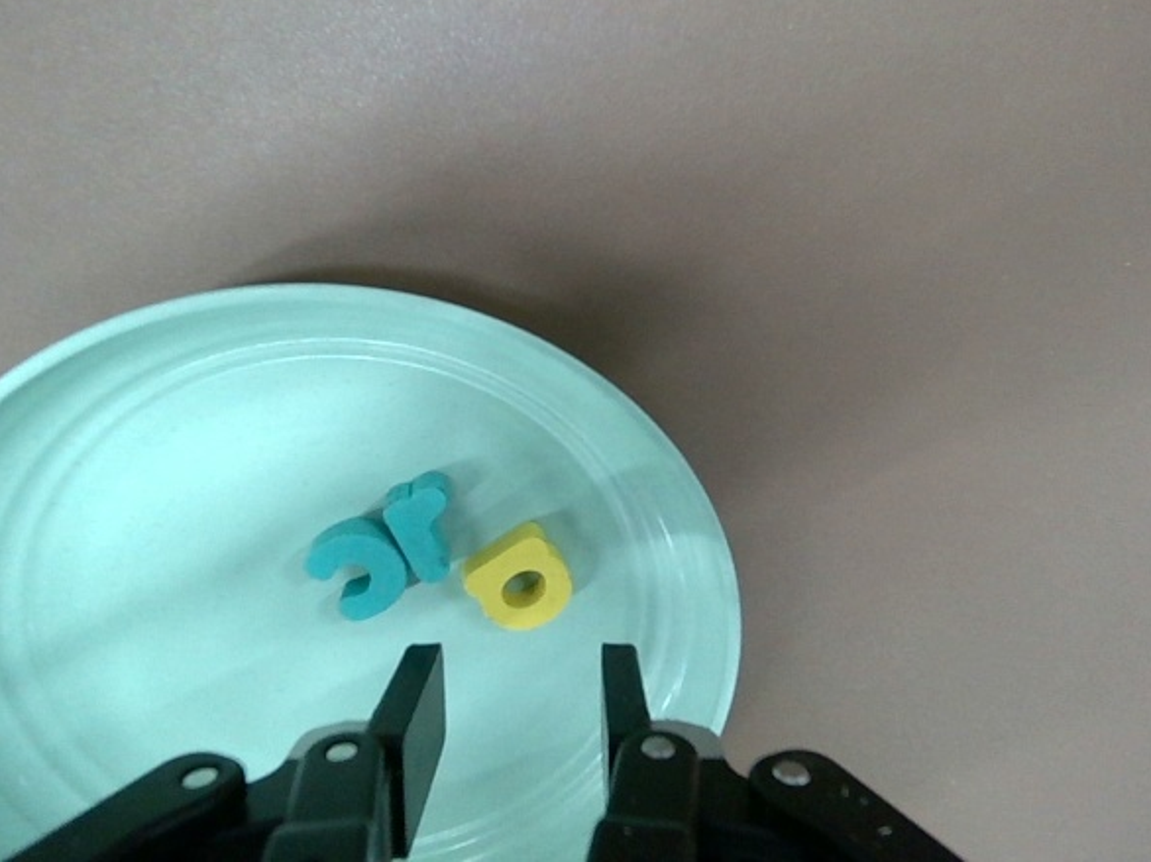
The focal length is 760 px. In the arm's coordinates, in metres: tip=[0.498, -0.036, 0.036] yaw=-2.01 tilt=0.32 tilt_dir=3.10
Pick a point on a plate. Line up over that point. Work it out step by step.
Plate: at (136, 489)
Spot straight below the gripper: (510, 593)
Gap right in the image: about -0.086 m
Gap up in the image: about 0.035 m
Image right, in the arm's axes = (cos(yaw), sin(yaw)) = (cos(-2.01), sin(-2.01)) = (-0.425, -0.905)
Image up, in the arm's axes = (-sin(yaw), cos(yaw)) = (0.905, -0.425)
Move = gap right * image right + gap up * image up = -0.086 * (-0.425, -0.905) + 0.035 * (0.905, -0.425) = (0.068, 0.063) m
Goal = tip + move = (0.498, -0.036) + (0.068, 0.063) = (0.566, 0.027) m
Distance to move = sqrt(0.068^2 + 0.063^2) = 0.093 m
Lined up before moving (within 0.02 m)? 0.093 >= 0.02, so no
